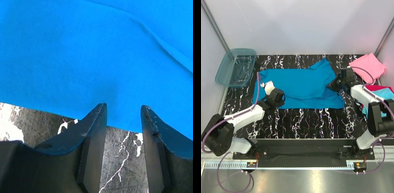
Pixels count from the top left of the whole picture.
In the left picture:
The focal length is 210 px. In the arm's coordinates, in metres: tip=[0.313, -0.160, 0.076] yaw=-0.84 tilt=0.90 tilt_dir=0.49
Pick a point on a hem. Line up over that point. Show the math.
Hem: pixel (115, 124)
Spot straight below the gripper: (107, 103)
Gap right in the image ~ 0.010 m
Gap up in the image ~ -0.022 m
Image right, in the arm's axes = (cos(yaw), sin(yaw)) = (cos(-0.84), sin(-0.84)) = (0.667, -0.745)
Image up, in the arm's axes = (-sin(yaw), cos(yaw)) = (0.745, 0.667)
Move = gap right * image right + gap up * image up = 0.010 * (0.667, -0.745) + (-0.022) * (0.745, 0.667) = (-0.010, -0.022) m
Goal = tip + move = (0.313, -0.160) + (-0.010, -0.022) = (0.303, -0.182) m
Length of the move = sqrt((-0.010)**2 + (-0.022)**2) = 0.024 m
Lined up already (within 0.02 m)? 0.024 >= 0.02, so no
